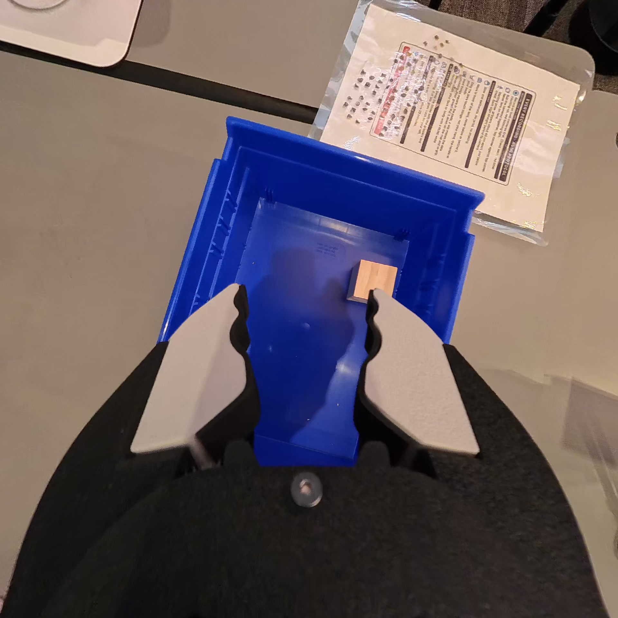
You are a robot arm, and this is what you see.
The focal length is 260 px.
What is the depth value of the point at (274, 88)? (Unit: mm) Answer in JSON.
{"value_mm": 308}
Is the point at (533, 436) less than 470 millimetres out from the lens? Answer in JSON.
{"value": true}
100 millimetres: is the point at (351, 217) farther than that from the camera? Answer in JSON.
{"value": true}
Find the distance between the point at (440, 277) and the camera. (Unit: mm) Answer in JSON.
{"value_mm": 228}
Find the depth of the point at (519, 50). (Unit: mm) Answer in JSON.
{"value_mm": 323}
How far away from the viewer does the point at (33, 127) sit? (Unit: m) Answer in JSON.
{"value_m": 0.292}
